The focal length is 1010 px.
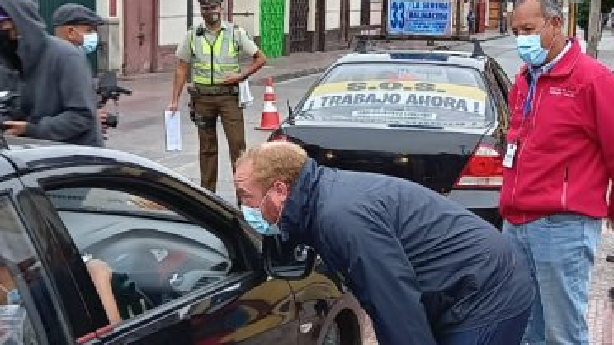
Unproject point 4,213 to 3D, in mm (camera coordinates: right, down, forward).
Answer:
(-689, 95, 2384)

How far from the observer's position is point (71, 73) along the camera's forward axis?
5.38 metres

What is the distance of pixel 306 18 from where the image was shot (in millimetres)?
35212

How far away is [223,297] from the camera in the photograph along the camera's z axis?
3.09m

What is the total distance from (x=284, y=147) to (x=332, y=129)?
11.6ft

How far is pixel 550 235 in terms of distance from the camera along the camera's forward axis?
3.95 meters

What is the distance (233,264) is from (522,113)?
5.05 feet

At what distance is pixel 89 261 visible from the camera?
9.97 ft

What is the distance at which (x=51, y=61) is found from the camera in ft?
17.6

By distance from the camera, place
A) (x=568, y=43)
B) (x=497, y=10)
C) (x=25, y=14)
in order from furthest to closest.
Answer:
(x=497, y=10) > (x=25, y=14) > (x=568, y=43)

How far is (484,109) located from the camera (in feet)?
21.7

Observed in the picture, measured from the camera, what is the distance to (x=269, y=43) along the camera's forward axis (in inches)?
1251

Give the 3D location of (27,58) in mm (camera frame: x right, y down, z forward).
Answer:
(-1448, -593, 5425)

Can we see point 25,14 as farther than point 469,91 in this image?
No

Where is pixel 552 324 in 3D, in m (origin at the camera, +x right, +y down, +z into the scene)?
(0.98, 0.61, 3.98)

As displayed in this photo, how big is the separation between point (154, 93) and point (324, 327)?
16.4 meters

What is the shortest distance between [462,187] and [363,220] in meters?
3.42

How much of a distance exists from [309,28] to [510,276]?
3304 centimetres

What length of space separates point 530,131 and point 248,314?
155 cm

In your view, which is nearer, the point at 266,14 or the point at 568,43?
the point at 568,43

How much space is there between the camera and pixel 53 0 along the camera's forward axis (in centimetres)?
2062

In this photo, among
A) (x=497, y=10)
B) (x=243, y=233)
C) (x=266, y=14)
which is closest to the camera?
(x=243, y=233)

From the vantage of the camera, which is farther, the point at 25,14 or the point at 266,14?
the point at 266,14
